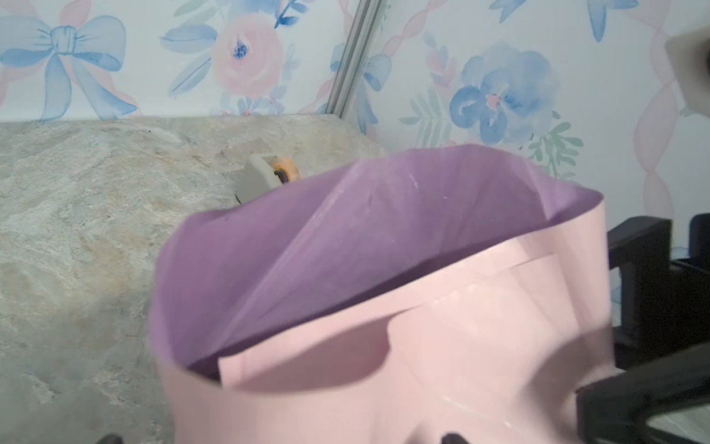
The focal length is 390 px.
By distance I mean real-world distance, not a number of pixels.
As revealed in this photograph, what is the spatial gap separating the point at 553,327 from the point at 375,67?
71.8 centimetres

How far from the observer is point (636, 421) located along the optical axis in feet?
0.406

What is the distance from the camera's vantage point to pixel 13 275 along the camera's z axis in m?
0.240

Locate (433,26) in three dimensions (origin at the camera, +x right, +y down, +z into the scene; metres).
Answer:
(0.125, -0.313, 0.705)

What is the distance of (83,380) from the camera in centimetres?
20.9

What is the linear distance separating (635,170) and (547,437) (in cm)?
55.3

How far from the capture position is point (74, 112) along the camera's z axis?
450 millimetres

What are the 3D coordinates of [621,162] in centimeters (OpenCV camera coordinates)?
(34.4, -7.3, 58.9)

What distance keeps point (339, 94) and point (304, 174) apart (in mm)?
337

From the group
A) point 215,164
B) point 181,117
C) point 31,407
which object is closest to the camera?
point 31,407

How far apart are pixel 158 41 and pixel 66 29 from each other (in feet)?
0.374

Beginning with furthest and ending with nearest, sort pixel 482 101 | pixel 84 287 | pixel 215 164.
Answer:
pixel 482 101 → pixel 215 164 → pixel 84 287

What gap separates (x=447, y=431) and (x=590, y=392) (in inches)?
1.85

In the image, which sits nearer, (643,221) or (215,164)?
(643,221)

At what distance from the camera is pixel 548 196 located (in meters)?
0.167

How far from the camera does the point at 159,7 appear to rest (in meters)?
0.475

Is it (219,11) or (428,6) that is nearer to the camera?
(219,11)

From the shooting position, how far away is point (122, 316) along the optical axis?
25.3cm

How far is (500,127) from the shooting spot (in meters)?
0.670

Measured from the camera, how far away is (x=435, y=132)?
736 millimetres

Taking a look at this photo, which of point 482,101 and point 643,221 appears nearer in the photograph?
point 643,221

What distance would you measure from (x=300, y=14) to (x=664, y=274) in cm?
62.5

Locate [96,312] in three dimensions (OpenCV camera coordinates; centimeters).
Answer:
(-18.5, 6.1, 24.6)
